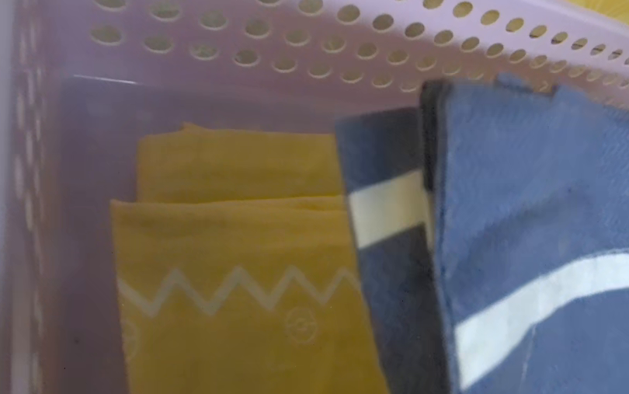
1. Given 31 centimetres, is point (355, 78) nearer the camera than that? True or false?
true
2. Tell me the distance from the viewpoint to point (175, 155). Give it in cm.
19.2 centimetres
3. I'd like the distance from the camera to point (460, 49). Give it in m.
0.224 metres
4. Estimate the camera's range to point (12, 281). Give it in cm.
10.9 centimetres
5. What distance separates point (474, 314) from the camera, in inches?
3.3 inches
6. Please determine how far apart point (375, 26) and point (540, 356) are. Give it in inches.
5.7 inches
